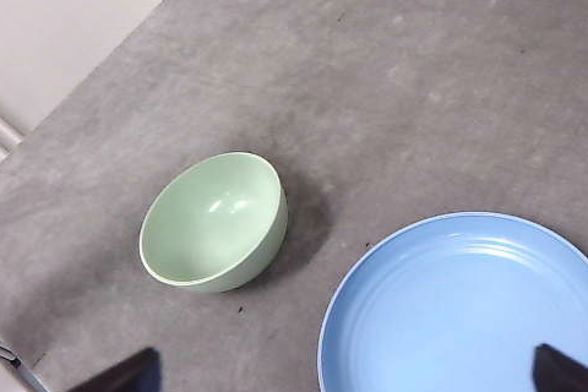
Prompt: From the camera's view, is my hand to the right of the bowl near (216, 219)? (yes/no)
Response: Yes

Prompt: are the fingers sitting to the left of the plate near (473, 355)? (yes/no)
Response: Yes

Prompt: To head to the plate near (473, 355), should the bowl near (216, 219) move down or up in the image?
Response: down

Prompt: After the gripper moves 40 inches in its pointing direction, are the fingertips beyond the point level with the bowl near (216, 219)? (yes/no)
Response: Yes

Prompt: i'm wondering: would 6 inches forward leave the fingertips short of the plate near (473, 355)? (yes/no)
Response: Yes

